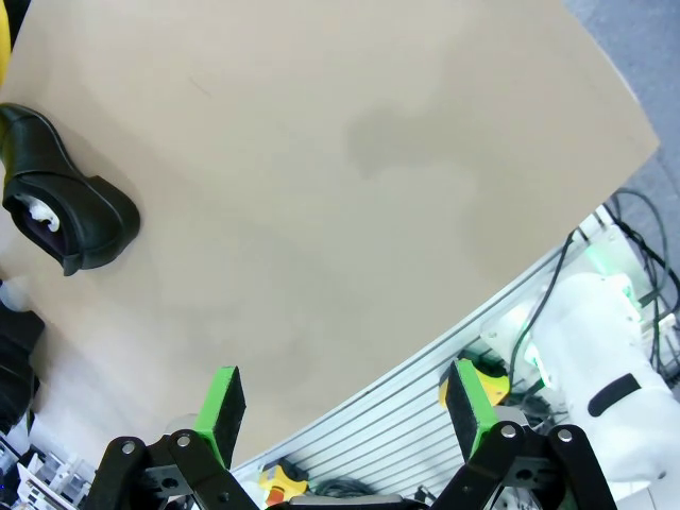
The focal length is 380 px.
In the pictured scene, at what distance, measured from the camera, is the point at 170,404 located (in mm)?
508

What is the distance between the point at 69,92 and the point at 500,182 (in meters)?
0.43

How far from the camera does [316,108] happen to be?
0.946 ft

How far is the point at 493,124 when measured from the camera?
0.885 ft

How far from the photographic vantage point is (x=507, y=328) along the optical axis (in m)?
0.49

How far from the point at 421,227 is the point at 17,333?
599 millimetres

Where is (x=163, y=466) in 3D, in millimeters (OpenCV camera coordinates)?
(-45, 53, 84)

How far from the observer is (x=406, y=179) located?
0.30 metres

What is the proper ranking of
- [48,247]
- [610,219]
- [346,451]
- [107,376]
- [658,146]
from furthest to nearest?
[346,451] → [107,376] → [610,219] → [48,247] → [658,146]

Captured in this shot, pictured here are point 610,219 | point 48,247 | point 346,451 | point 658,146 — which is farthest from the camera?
point 346,451

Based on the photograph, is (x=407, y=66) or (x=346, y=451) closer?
(x=407, y=66)

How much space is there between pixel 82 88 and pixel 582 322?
60.5cm

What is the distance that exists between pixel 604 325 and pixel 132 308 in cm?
55.6

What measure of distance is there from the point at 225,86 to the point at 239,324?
0.24 metres

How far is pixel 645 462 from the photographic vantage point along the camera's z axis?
23.5cm

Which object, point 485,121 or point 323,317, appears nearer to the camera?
point 485,121

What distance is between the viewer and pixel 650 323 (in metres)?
0.39

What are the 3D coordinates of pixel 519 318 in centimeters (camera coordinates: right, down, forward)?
(24.3, 7.5, 48.2)

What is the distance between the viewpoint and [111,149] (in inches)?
13.08

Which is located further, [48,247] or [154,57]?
[48,247]

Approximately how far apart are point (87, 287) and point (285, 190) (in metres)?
0.31

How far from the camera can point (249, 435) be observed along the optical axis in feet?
1.65

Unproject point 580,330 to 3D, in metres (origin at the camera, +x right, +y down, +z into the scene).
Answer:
(0.279, 0.079, 0.383)
